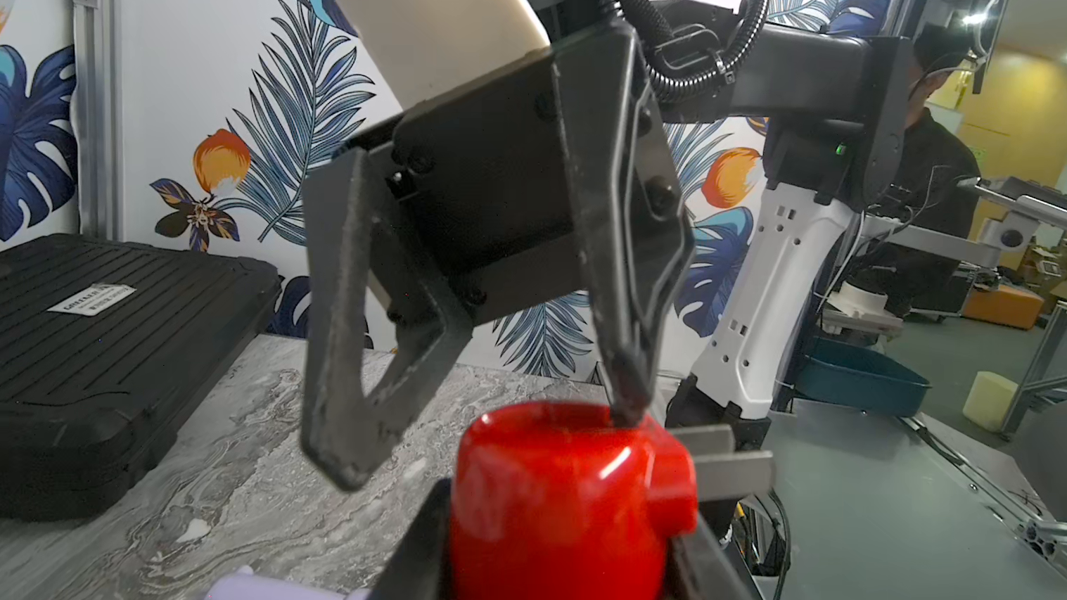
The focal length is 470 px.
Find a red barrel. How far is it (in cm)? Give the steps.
Pixel: (574, 496)
Edges: (449, 543), (667, 543)
Span in the image = 667 − 449 = 218 px
Real span ≈ 3.4 cm
Depth = focal length × real span / span in the image = 470 × 3.4 / 218 = 7.3 cm
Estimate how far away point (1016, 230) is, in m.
0.63
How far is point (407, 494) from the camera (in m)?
0.45
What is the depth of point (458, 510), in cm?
7.3
